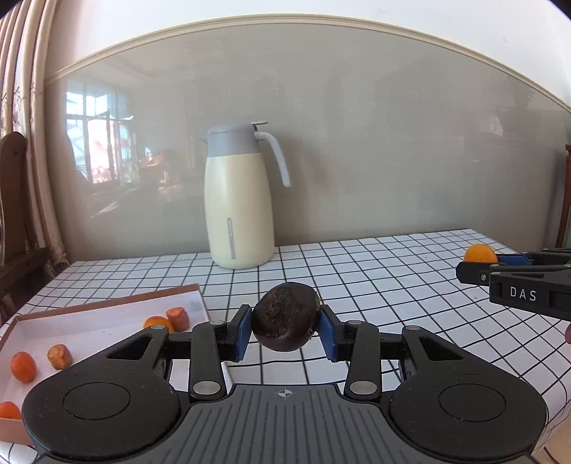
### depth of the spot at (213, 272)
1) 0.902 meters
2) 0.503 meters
2)

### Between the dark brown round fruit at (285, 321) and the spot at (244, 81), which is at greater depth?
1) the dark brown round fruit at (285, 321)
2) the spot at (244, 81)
2)

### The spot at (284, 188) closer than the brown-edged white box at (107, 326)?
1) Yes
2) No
2)

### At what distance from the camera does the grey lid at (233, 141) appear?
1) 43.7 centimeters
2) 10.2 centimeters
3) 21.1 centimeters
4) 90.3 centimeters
1)

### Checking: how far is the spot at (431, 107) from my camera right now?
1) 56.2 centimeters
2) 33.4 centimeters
1)

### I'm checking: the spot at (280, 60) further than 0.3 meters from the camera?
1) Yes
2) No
1)

